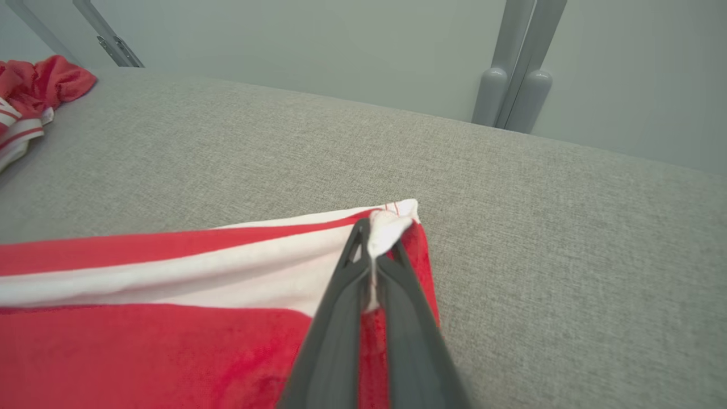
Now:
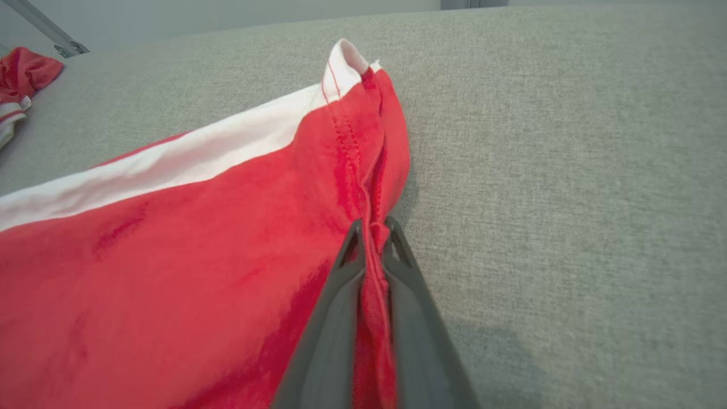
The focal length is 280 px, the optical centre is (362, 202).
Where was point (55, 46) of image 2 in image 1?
[98, 37]
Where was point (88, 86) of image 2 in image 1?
[114, 119]
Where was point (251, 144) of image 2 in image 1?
[269, 276]
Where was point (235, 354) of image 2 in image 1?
out of view
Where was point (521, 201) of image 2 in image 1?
out of view
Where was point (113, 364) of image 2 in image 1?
out of view
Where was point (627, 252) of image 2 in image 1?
out of view
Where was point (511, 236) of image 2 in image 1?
out of view
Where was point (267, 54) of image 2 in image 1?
[304, 144]
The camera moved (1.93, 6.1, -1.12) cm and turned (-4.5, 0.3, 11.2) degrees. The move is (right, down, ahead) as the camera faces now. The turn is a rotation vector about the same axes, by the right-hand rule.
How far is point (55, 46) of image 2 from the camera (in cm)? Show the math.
Same point in image 1: (98, 37)
Lens distortion: too large to triangulate
Estimated depth ≈ 63.1 cm
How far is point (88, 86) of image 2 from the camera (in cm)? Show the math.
Same point in image 1: (114, 119)
Lens distortion: too large to triangulate
Estimated depth ≈ 25.3 cm
